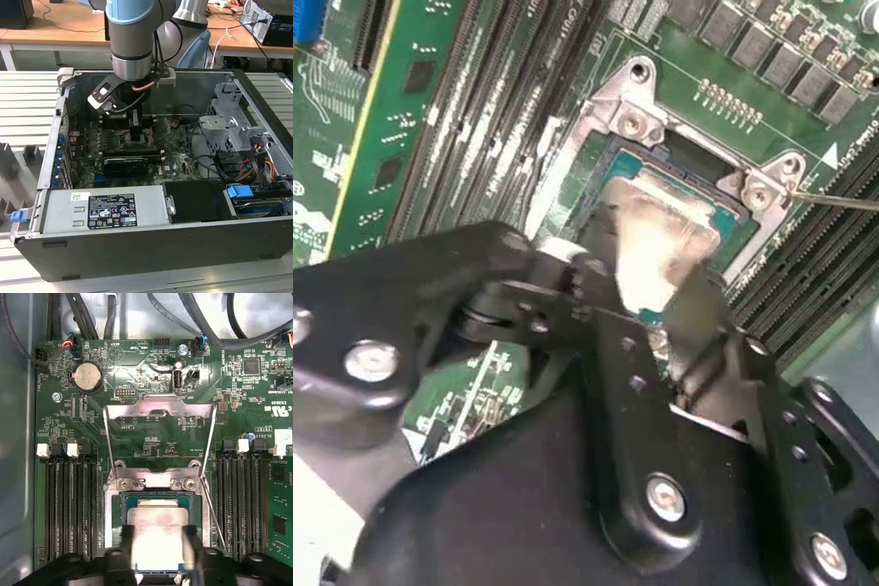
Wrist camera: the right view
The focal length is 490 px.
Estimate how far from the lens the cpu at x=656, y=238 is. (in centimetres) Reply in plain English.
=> From the lens, the cpu at x=656, y=238 is about 15.9 cm away.
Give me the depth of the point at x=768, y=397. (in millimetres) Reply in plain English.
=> The z-distance from the camera to the point at x=768, y=397 is 97 mm.
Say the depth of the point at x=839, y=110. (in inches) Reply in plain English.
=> The point at x=839, y=110 has a depth from the camera of 5.3 in.
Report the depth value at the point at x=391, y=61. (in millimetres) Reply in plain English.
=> The range from the camera to the point at x=391, y=61 is 113 mm.
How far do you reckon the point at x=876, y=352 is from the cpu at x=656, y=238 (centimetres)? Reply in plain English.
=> Straight-line distance, the point at x=876, y=352 to the cpu at x=656, y=238: 9.1 cm.
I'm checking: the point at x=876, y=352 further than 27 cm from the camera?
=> No
